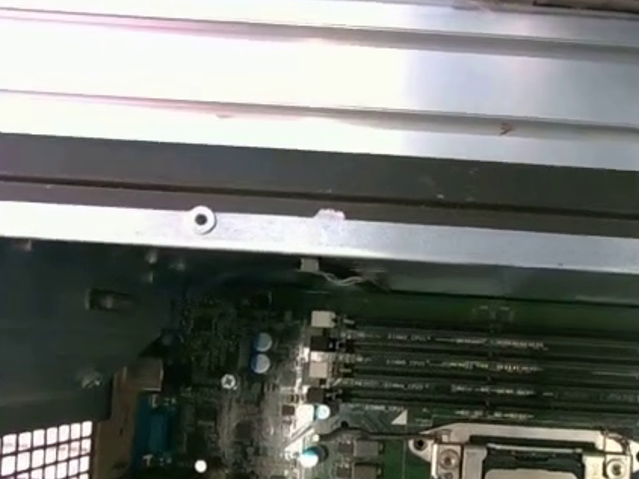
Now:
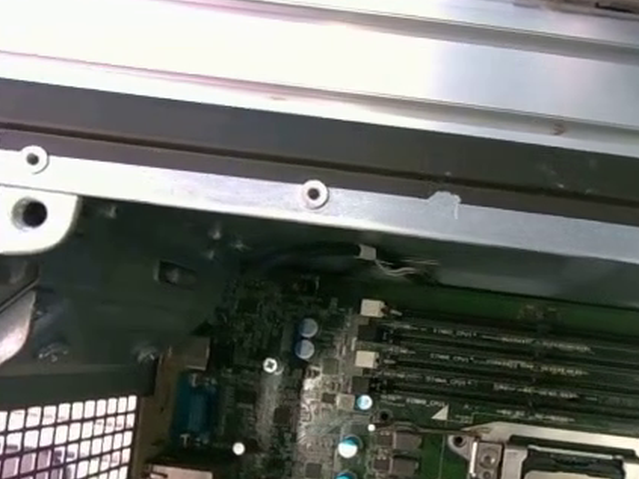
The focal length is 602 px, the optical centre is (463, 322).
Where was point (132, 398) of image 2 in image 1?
[86, 423]
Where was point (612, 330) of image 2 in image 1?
[564, 324]
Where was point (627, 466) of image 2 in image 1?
[587, 458]
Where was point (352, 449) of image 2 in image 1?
[314, 459]
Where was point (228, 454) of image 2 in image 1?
[191, 472]
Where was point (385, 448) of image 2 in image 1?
[347, 455]
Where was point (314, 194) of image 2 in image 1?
[202, 220]
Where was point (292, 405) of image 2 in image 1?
[253, 420]
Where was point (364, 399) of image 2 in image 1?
[322, 409]
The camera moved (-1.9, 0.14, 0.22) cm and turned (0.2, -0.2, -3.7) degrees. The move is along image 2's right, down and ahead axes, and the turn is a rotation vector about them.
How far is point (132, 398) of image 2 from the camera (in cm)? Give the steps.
In image 1: (86, 423)
Lens distortion: small
With the camera's turn undone = (86, 423) rotated by (-0.2, 0.2, 3.7) degrees = (83, 400)
Shift in x = 83 - 132 = -49 px
Pixels from centre = 83 - 463 = -380 px
Depth = (focal length × move right - pixels from centre × move ahead) / shift = (602 × (-1.9) - (-380) × 0.22) / (-49) = (-1143.8 - (-83.6)) / (-49) = -1060.2 / (-49) = 21.6 cm
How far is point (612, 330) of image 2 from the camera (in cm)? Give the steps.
In image 1: (564, 324)
Lens distortion: small
With the camera's turn undone = (564, 324) rotated by (-0.2, 0.2, 3.7) degrees = (566, 333)
Shift in x = 566 - 612 = -46 px
Pixels from centre = 566 - 463 = 103 px
Depth = (focal length × move right - pixels from centre × move ahead) / shift = (602 × (-1.9) - 103 × 0.22) / (-46) = (-1143.8 - 22.66) / (-46) = -1166.46 / (-46) = 25.4 cm
